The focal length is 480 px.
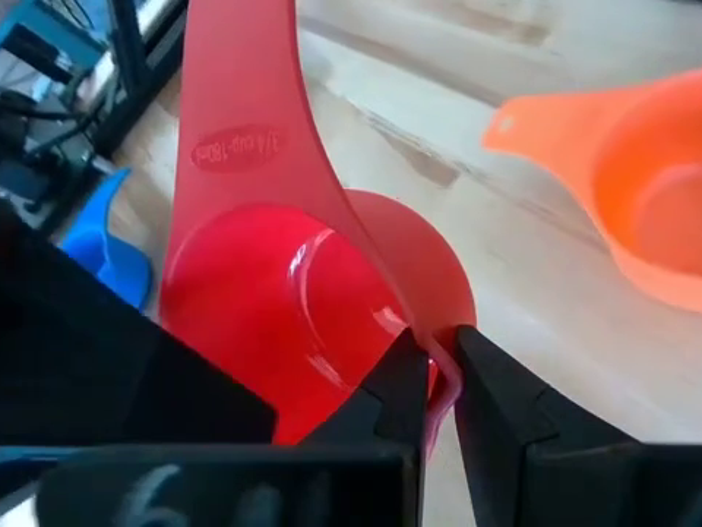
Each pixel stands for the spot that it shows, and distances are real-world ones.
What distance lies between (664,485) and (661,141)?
0.197 m

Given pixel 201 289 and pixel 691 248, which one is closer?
pixel 201 289

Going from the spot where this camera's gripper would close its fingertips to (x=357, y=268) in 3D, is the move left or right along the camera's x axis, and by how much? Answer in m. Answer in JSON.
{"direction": "left", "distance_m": 0.019}

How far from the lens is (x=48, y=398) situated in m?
0.103

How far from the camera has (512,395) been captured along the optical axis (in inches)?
2.73

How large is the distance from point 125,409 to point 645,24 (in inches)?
11.52

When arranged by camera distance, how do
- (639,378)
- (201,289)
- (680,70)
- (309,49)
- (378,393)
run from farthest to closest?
(309,49), (680,70), (639,378), (201,289), (378,393)

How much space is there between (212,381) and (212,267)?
0.096 feet

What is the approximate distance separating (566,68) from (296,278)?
211 millimetres

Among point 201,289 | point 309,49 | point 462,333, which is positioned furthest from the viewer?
point 309,49

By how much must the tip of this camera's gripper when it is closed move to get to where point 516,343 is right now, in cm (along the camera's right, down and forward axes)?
(5.7, 1.8, 11.0)

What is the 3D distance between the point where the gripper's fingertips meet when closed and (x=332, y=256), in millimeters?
48

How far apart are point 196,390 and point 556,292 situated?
0.167 m

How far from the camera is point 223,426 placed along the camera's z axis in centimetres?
11.8

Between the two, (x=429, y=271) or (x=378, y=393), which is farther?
(x=429, y=271)

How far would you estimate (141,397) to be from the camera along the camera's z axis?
0.111m

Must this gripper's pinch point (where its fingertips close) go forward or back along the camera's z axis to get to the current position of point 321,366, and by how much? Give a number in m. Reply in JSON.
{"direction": "forward", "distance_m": 0.037}

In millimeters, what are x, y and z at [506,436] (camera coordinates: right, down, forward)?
(21, 24, 62)

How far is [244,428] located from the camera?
4.78 inches

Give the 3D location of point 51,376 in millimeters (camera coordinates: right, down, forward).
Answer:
(-63, 24, 106)

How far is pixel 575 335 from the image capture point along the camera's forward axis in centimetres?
20.4

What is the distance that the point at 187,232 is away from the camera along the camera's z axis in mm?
119

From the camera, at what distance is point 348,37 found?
0.378 metres

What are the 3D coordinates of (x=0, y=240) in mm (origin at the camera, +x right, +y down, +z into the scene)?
(-71, -5, 103)

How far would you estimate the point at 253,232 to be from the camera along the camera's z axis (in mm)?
127

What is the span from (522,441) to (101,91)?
597 millimetres

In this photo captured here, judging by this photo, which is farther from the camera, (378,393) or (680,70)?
(680,70)
